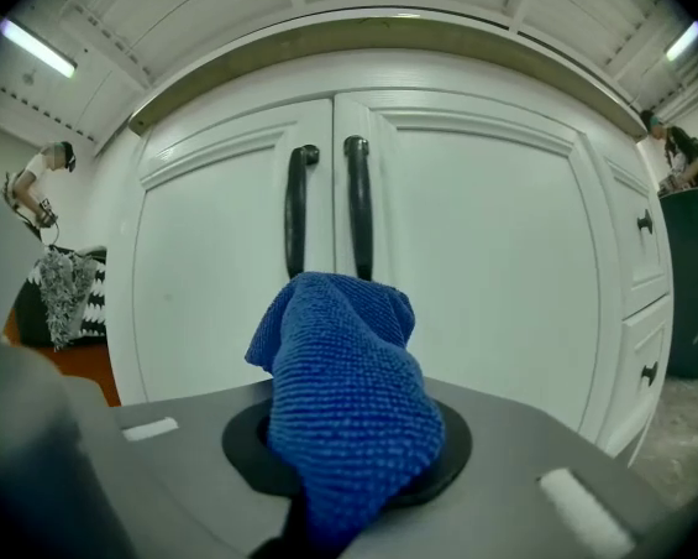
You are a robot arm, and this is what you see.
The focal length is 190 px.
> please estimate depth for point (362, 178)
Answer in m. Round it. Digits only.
0.09
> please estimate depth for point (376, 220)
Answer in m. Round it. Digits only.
0.11
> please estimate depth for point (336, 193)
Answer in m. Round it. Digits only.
0.12
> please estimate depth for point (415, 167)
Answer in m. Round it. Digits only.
0.11
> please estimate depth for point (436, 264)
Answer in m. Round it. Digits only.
0.11
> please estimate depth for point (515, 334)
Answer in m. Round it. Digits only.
0.10
